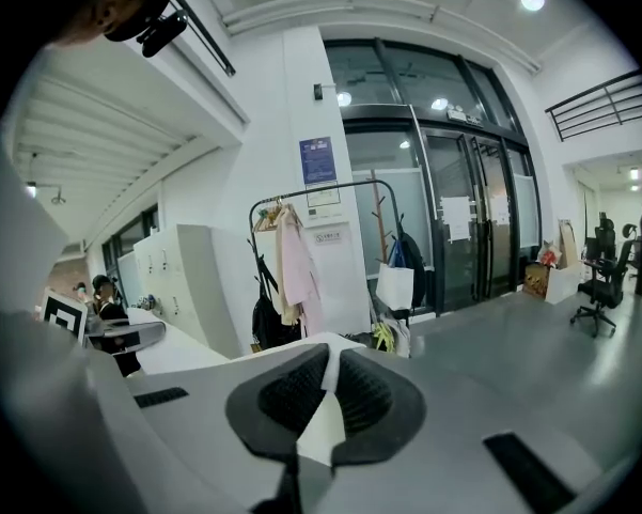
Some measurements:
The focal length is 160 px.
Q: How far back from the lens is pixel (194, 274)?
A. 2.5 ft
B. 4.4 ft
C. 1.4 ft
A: B
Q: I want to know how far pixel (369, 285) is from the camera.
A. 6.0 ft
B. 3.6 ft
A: A
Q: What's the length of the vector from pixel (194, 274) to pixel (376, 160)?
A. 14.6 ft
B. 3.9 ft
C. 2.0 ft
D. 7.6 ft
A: D
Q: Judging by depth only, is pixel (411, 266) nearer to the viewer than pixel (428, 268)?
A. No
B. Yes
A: B
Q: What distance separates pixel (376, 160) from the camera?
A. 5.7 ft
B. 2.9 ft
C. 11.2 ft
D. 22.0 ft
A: A
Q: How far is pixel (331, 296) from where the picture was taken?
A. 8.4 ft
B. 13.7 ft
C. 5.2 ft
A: C
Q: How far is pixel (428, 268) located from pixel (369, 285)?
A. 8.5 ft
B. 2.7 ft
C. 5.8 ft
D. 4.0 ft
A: B
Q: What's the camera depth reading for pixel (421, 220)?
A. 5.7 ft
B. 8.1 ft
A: A
